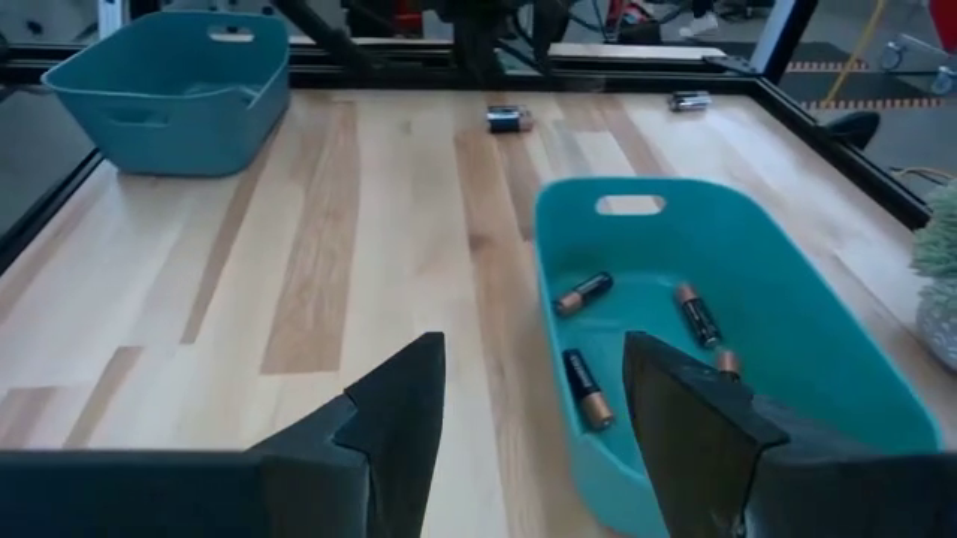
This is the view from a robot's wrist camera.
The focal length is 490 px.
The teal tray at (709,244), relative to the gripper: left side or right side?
Easy: right.

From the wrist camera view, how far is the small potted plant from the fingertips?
Approximately 33.7cm.

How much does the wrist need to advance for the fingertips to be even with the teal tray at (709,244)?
Still 22.1cm.

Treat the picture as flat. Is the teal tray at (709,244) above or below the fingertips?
In the picture, the teal tray at (709,244) is above the fingertips.

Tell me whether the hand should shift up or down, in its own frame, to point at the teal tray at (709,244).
Shift down.

